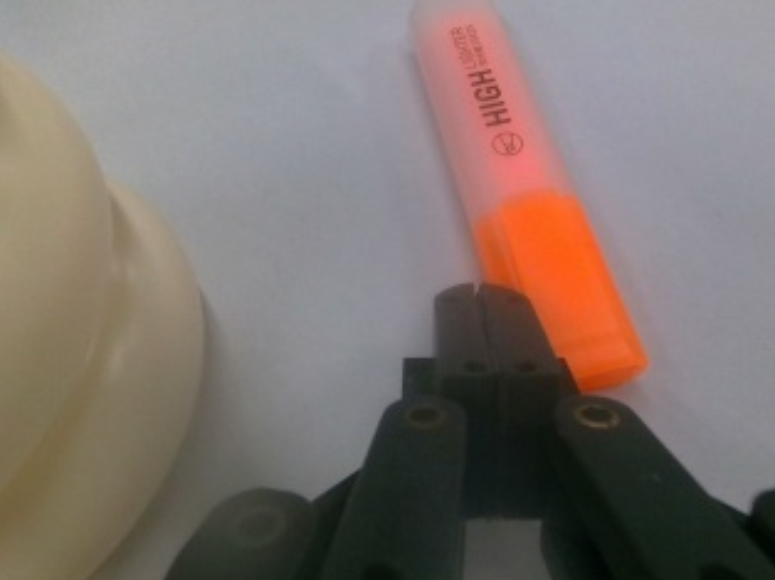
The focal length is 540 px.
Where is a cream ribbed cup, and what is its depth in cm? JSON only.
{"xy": [18, 307], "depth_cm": 6.3}
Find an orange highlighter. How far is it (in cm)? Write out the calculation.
Position in the image: (512, 159)
Edges: (467, 215), (564, 173)
Apparent span = √((564 − 467)² + (215 − 173)²) = 106 px
Physical span ≈ 2.5 cm
Depth = focal length × physical span ÷ apparent span = 540 × 2.5 ÷ 106 = 12.7 cm
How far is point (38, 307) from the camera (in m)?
0.07
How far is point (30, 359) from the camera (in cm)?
6.5
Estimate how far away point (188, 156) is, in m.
0.15
